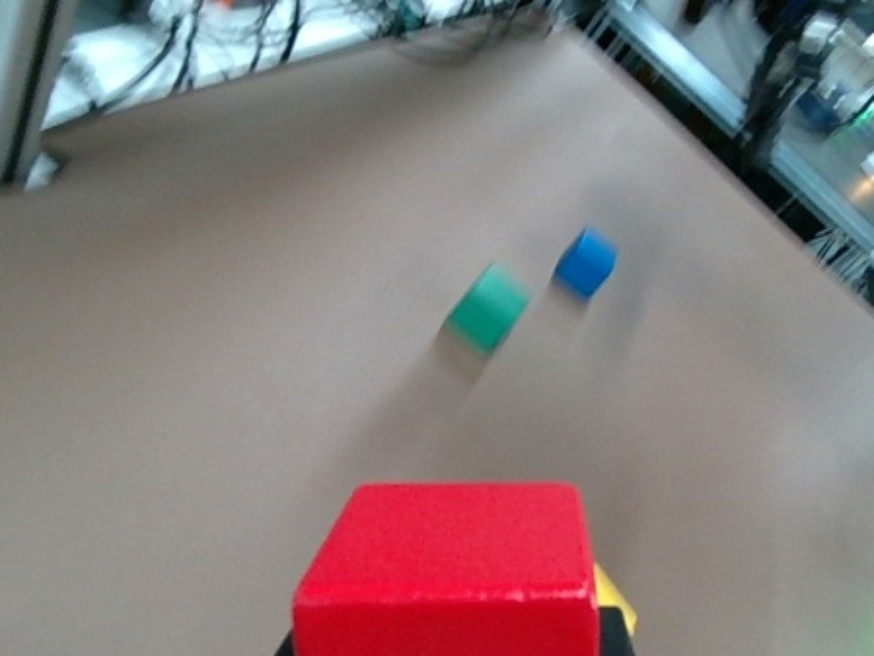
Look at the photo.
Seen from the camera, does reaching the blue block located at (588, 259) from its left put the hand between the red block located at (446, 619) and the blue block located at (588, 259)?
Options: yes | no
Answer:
yes
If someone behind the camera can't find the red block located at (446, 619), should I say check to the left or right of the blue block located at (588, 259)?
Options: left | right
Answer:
left
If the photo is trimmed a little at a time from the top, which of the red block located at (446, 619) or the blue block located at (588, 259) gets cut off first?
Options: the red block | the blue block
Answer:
the blue block
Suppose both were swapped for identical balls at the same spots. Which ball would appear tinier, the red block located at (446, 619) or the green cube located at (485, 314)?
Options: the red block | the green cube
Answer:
the green cube
